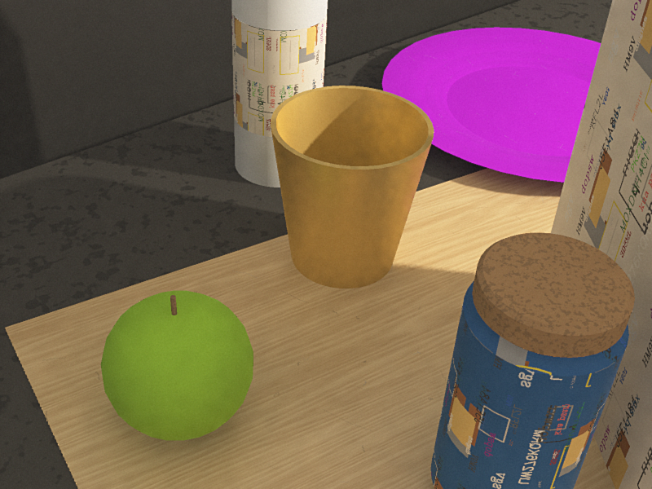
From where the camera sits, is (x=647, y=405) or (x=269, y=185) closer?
(x=647, y=405)

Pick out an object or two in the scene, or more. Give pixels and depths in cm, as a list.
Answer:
- jar [531, 364]: 31.2 cm
- cup [346, 201]: 45.6 cm

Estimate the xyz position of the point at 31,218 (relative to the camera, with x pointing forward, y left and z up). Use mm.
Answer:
(549, 189, 17)

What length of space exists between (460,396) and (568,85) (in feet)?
1.460

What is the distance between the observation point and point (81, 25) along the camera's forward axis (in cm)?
67.2

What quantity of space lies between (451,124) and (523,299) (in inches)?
14.07

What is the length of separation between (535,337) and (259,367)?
0.188 m

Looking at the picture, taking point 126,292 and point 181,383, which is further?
point 126,292

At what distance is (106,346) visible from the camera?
0.393 meters

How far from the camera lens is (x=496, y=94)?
69.9cm

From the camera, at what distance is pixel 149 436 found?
0.415 metres

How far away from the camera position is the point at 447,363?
1.519 feet

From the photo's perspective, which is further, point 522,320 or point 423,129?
point 423,129

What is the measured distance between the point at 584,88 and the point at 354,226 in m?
0.340

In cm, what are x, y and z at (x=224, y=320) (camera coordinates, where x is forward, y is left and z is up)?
(39.5, 4.7, -3.5)

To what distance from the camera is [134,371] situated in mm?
376

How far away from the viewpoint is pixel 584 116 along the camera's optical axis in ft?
1.424

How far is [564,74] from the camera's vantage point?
73.4cm
